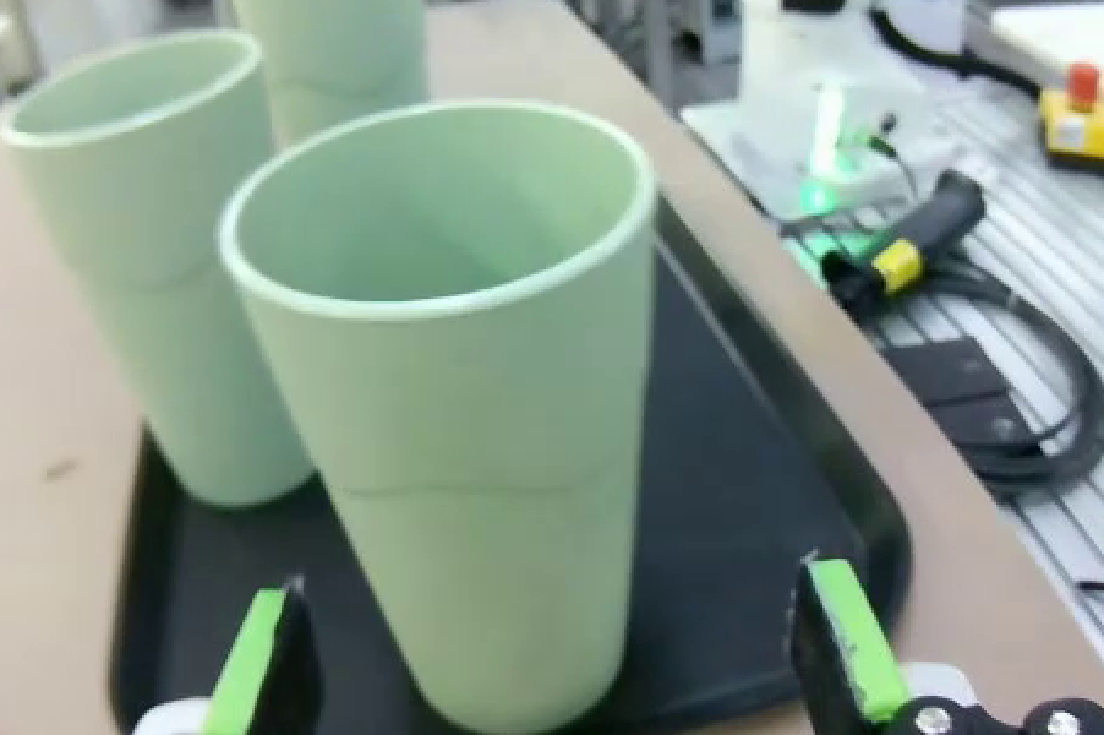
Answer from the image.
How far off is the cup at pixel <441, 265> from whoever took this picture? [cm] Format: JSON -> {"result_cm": 22.6}
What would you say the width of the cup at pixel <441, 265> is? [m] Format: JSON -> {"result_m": 0.073}
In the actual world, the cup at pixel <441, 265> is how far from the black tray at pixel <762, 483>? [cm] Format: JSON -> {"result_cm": 15.7}
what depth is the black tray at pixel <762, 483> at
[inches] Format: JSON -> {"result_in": 12.2}
